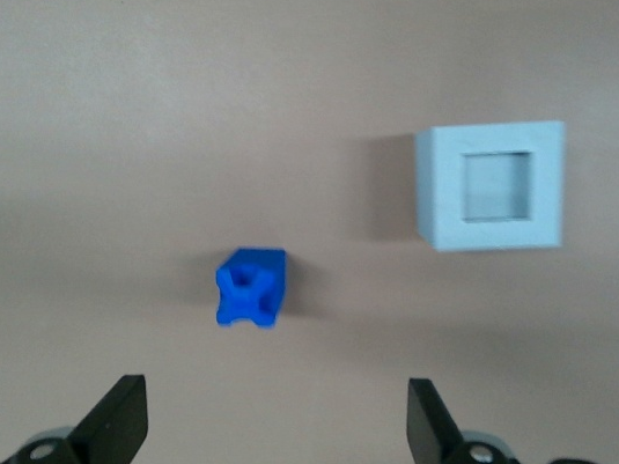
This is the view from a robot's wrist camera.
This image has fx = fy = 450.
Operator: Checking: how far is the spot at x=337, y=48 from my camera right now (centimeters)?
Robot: 37.9 centimeters
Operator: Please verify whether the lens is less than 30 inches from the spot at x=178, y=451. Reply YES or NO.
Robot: YES
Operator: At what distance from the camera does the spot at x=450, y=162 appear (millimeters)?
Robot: 316 millimeters
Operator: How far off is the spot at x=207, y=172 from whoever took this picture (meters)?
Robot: 0.402 meters
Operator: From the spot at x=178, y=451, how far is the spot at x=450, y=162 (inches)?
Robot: 14.9 inches
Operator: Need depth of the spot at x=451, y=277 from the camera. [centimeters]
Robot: 40.7 centimeters
